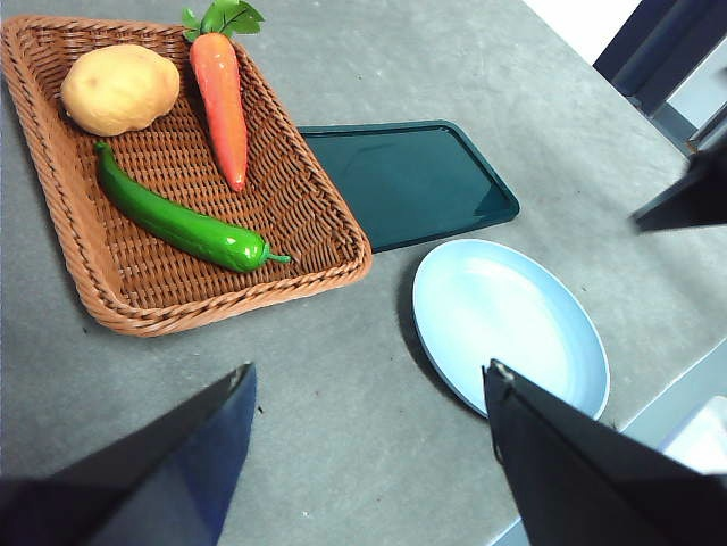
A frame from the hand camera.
Which direction, right or left, in the camera's frame, would you tell someone to slide the carrot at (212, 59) so it sits level with the gripper side to side? Return JSON.
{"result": "right"}
Suppose a fan blew on the glossy dark-green pepper at (233, 247) from the side that faces the centre of the picture. Which way would it get pushed, left or right? Return JSON.
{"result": "left"}
If you rotated this photo by 180 degrees, would the glossy dark-green pepper at (233, 247) be the higher of the two, compared with the carrot? Return JSON.
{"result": "yes"}
